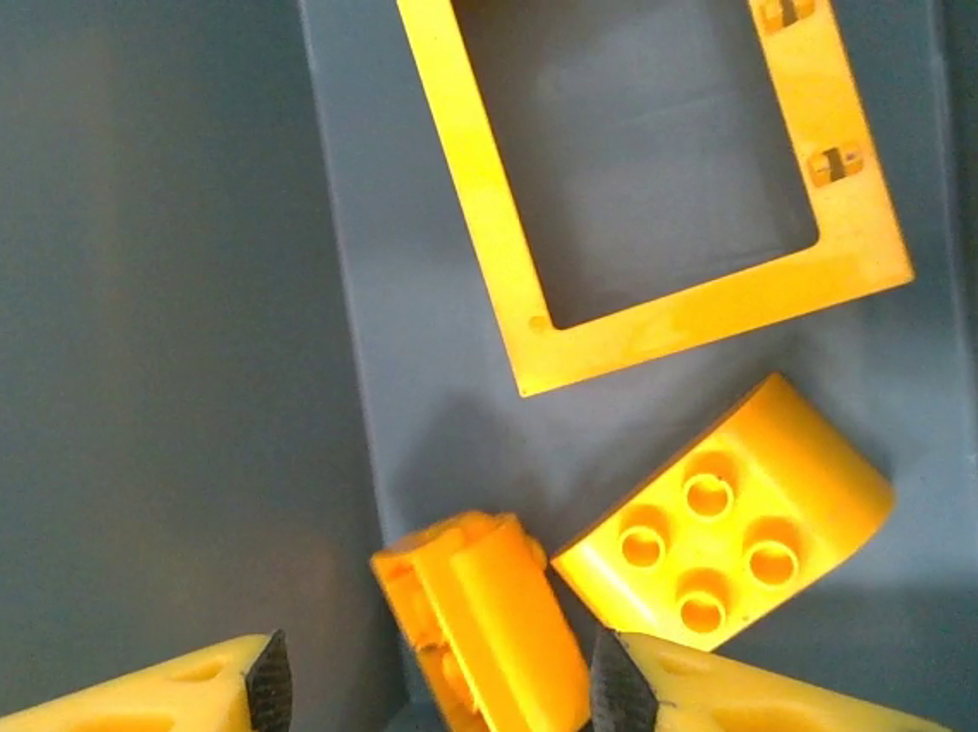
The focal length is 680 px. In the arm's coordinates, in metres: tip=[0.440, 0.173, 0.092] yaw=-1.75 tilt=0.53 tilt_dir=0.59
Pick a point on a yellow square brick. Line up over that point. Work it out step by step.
Yellow square brick: at (721, 516)
Spot straight below the gripper: (535, 559)
Offset right in the image ≈ 0.036 m
Offset up in the image ≈ 0.013 m
Image right, in the arm's axes = (cos(yaw), sin(yaw)) = (cos(-1.75), sin(-1.75)) = (-0.178, -0.984)
Image up, in the arm's axes = (-sin(yaw), cos(yaw)) = (0.984, -0.178)
Move = offset right × image right + offset up × image up = 0.036 × (-0.178, -0.984) + 0.013 × (0.984, -0.178) = (0.006, -0.038) m
Target = tip + move = (0.440, 0.173) + (0.006, -0.038) = (0.446, 0.135) m
Length of the move = √(0.006² + (-0.038)²) = 0.038 m
Lined up before the move (within 0.02 m)? 0.038 ≥ 0.02, so no
